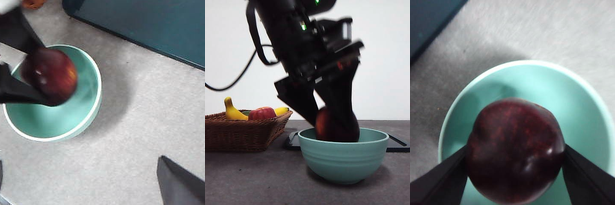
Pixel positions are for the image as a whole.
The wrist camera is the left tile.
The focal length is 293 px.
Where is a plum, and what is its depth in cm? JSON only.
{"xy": [50, 76], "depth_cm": 28.5}
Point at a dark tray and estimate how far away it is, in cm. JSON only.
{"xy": [179, 2], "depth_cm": 39.1}
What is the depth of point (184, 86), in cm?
34.9
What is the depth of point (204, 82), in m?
0.344
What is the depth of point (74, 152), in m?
0.358
